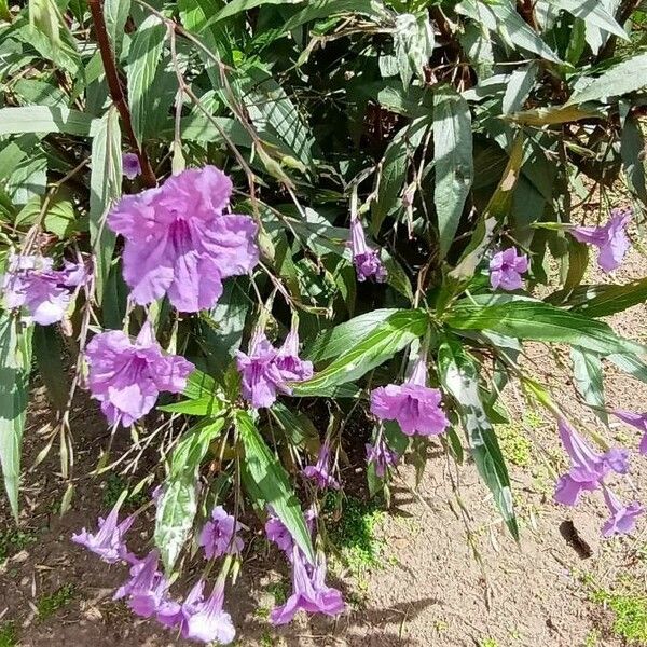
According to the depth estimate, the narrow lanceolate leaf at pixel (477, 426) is 49.2 centimeters from the camera.
